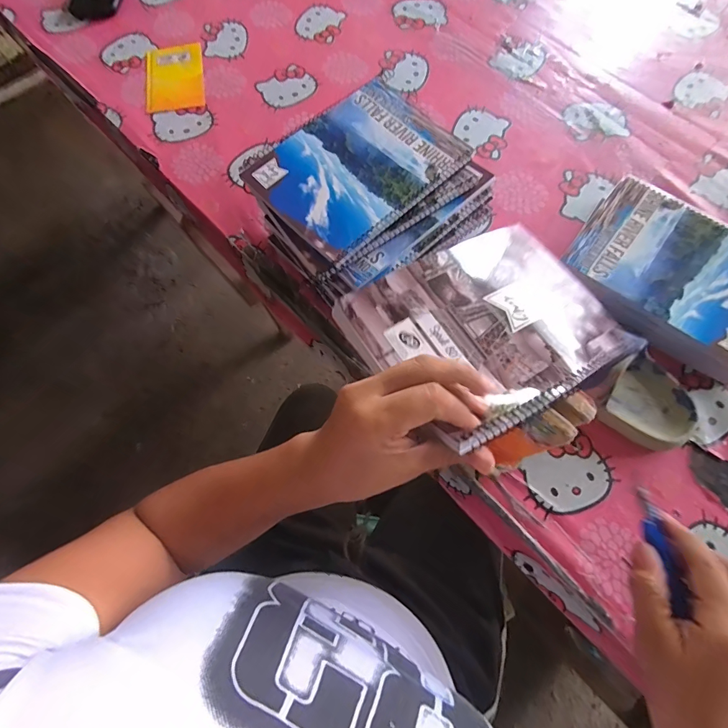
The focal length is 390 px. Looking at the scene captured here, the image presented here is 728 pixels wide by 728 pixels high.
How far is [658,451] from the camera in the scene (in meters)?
0.374

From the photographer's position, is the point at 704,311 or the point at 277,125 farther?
the point at 277,125

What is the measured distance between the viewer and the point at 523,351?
0.289m

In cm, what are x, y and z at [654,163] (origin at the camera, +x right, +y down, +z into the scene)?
(36.5, -25.3, 49.3)

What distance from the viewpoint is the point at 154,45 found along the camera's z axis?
588 mm

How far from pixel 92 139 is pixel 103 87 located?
993 mm

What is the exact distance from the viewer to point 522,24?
23.33 inches

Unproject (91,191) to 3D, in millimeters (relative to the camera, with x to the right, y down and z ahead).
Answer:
(-994, -630, 1432)

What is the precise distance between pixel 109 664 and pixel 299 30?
0.773 meters

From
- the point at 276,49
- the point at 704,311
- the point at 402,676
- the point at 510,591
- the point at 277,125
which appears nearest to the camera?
the point at 402,676

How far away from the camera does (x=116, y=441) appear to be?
4.360 feet

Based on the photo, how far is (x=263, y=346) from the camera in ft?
4.302

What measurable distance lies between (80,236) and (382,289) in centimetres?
168.9

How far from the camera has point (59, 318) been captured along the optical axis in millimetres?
1379

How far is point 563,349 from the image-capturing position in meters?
0.293

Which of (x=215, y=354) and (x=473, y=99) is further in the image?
(x=215, y=354)

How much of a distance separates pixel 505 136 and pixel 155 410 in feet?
4.267

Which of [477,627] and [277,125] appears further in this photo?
[277,125]

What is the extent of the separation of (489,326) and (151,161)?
507mm

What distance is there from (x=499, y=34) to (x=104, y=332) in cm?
142.0

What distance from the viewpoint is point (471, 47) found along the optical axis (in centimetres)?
57.8

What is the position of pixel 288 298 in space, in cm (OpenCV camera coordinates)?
(-8.6, -7.5, 44.7)

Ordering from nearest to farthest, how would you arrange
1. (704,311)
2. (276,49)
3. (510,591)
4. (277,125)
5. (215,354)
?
(704,311) < (277,125) < (276,49) < (510,591) < (215,354)
